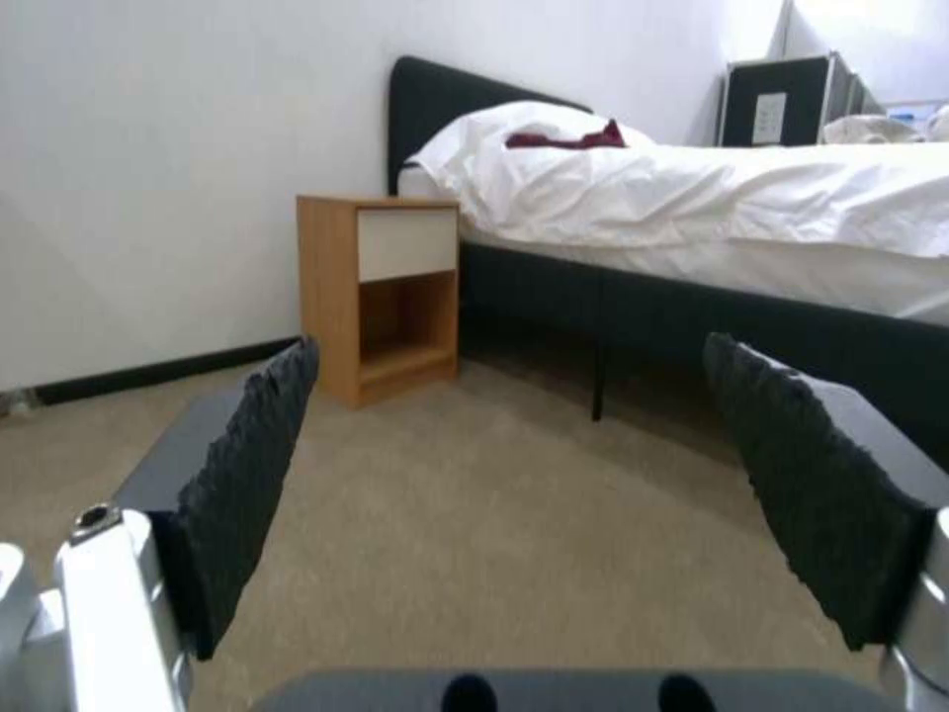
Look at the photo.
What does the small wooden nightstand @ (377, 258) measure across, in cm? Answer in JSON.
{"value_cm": 48.3}

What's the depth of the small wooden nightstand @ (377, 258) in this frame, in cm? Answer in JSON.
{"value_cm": 133.1}

